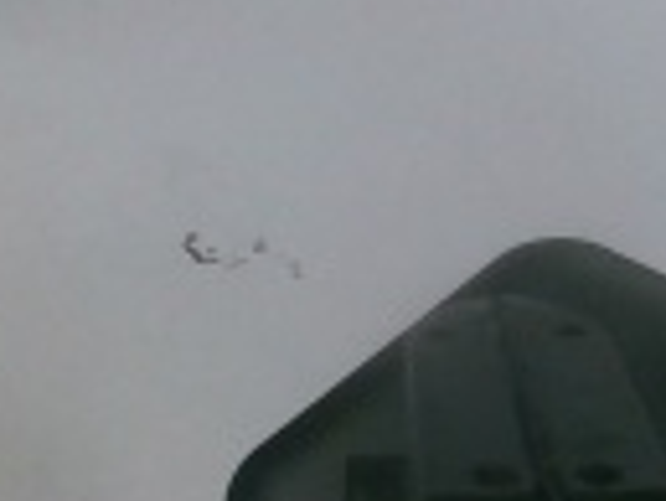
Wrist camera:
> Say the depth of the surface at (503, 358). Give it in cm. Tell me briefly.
The camera sees the surface at (503, 358) at a depth of 9.6cm.
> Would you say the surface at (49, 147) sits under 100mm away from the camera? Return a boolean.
false
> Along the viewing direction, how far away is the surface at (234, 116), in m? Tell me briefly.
The distance from the camera to the surface at (234, 116) is 0.283m.
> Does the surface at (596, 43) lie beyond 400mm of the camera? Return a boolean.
false
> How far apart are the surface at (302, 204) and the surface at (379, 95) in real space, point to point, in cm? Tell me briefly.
The Euclidean distance from the surface at (302, 204) to the surface at (379, 95) measures 4.6cm.
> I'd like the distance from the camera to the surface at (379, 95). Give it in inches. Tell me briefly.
The camera is separated from the surface at (379, 95) by 11.1in.
